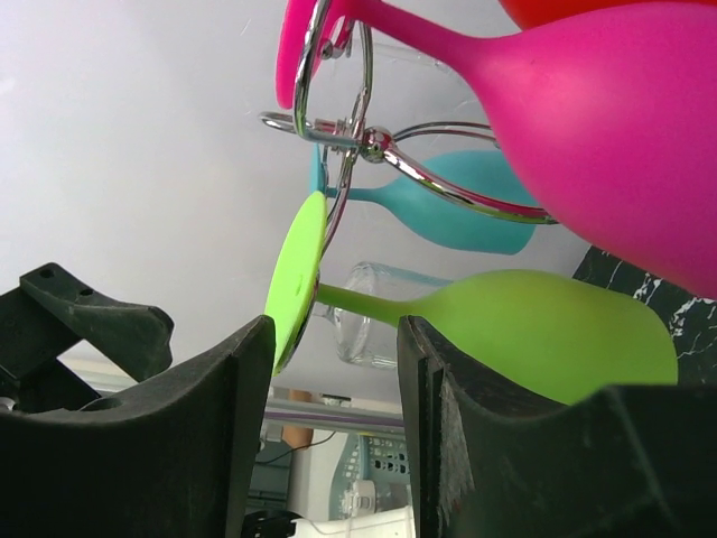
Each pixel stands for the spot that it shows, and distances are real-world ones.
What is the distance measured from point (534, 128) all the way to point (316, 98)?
36.1 cm

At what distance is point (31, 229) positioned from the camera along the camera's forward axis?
544 mm

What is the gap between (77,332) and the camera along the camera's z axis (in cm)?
26.0

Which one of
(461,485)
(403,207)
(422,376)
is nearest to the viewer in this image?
(461,485)

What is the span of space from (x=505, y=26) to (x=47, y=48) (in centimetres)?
44.6

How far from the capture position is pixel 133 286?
599mm

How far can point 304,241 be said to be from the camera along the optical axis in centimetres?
17.0

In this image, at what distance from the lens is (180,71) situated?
43.9cm

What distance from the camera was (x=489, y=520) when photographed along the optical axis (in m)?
0.064

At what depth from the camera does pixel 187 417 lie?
6.8 centimetres

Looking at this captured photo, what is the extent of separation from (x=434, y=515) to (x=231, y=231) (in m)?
0.500

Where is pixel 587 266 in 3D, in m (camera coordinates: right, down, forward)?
(0.270, -0.008, 0.518)

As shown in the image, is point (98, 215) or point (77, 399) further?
point (98, 215)

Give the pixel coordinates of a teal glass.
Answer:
(449,209)

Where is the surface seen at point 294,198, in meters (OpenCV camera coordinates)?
(-0.077, -0.088, 0.521)

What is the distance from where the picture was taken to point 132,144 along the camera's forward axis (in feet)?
1.585

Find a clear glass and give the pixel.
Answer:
[374,344]

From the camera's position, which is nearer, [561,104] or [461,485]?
[461,485]
